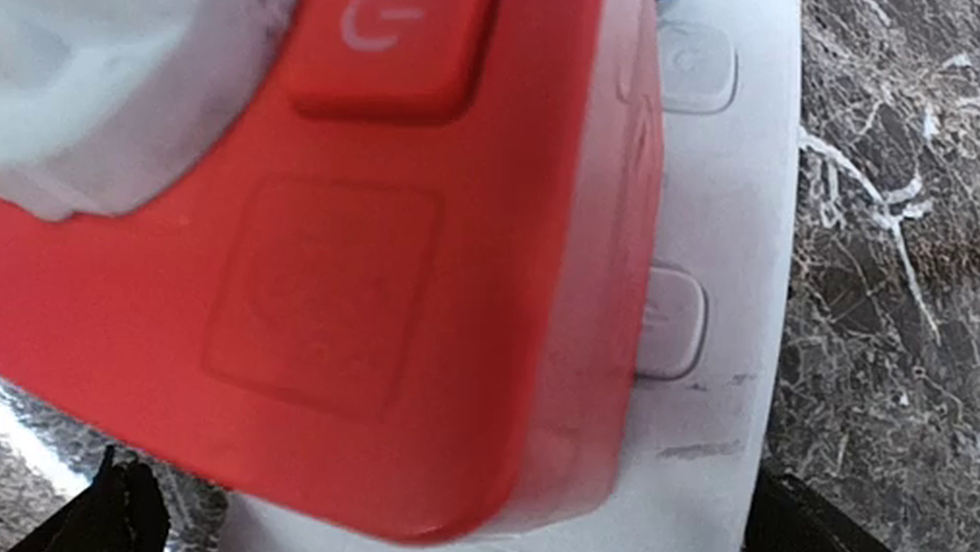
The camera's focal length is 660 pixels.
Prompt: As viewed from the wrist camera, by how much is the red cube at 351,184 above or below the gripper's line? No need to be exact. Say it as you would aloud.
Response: up by seven centimetres

